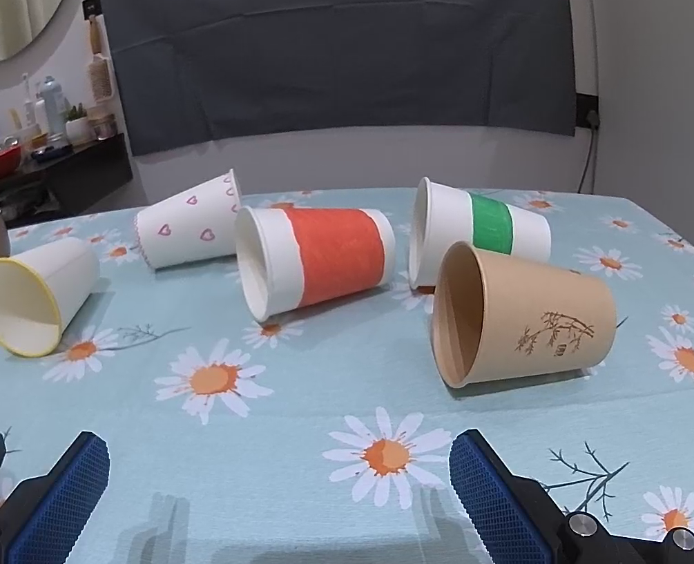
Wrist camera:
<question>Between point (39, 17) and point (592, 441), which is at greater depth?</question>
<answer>point (39, 17)</answer>
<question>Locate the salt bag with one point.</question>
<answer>no salt bag in this image</answer>
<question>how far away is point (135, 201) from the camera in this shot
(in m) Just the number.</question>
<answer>1.048</answer>
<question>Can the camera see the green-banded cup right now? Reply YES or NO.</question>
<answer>YES</answer>
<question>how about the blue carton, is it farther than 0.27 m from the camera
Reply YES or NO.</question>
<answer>not visible</answer>
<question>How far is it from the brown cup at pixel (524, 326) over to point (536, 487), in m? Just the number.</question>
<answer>0.101</answer>
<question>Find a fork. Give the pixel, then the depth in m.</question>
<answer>not visible</answer>
